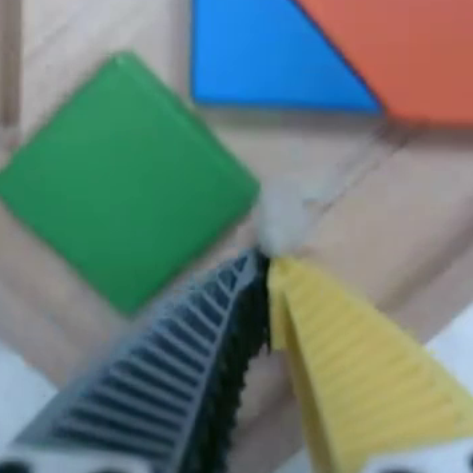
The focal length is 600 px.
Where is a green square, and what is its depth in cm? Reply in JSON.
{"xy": [124, 182], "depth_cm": 11.1}
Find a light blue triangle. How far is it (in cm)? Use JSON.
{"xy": [258, 54], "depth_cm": 10.6}
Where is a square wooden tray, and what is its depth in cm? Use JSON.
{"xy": [430, 214], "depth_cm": 12.0}
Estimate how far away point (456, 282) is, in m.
0.118
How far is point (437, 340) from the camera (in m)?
0.127
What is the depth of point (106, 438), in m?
0.078
